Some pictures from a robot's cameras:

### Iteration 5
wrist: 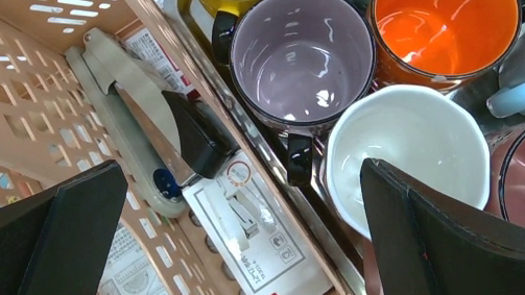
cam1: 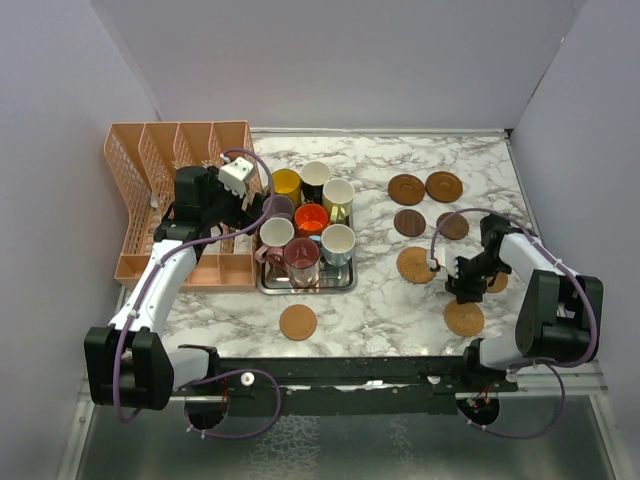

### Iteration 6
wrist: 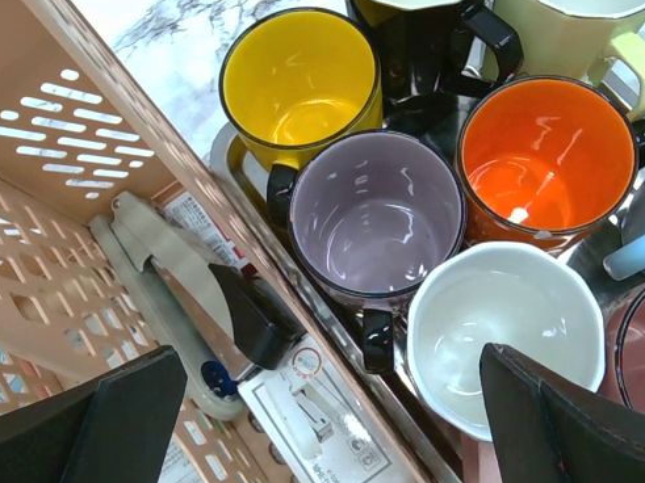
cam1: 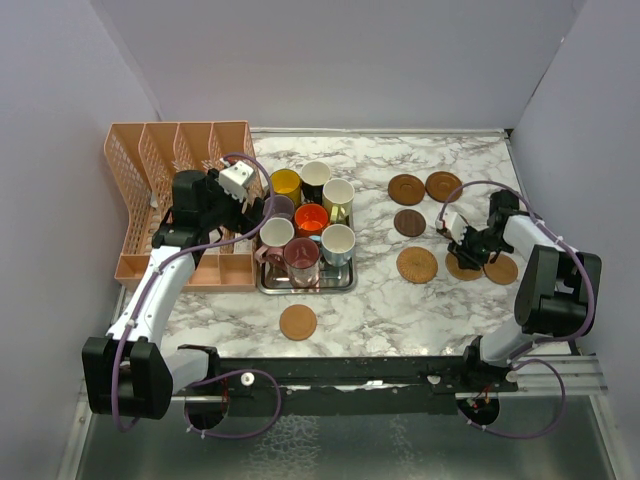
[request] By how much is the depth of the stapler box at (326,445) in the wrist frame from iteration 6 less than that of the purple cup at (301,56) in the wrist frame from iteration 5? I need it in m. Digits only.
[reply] 0.046
